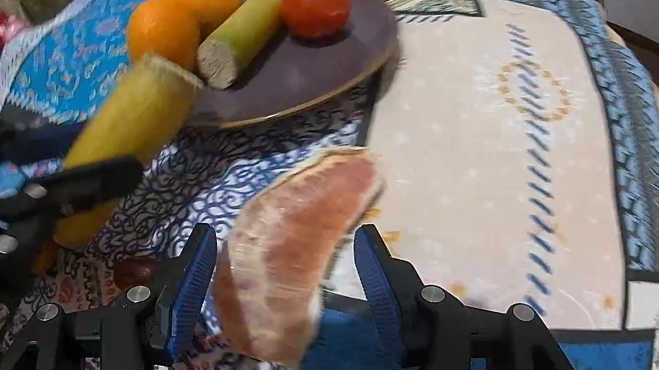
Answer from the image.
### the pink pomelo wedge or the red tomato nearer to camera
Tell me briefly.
The pink pomelo wedge is nearer.

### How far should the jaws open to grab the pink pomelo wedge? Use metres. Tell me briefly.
Roughly 0.045 m.

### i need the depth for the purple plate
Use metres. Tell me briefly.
The purple plate sits about 0.191 m away.

